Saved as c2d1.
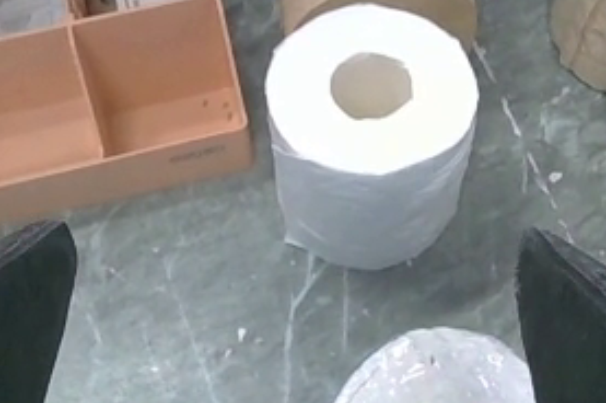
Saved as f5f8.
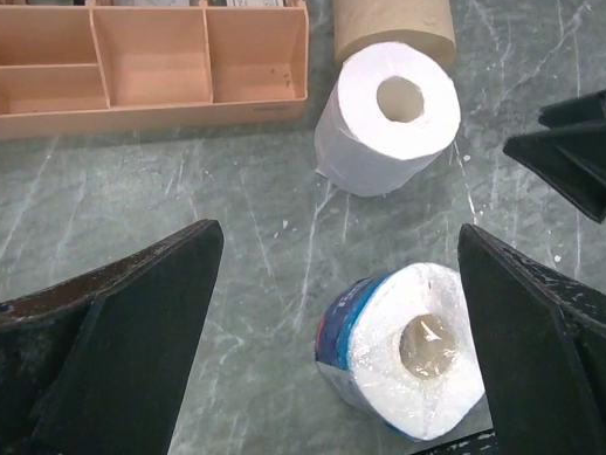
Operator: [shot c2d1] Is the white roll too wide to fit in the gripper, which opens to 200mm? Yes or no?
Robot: No
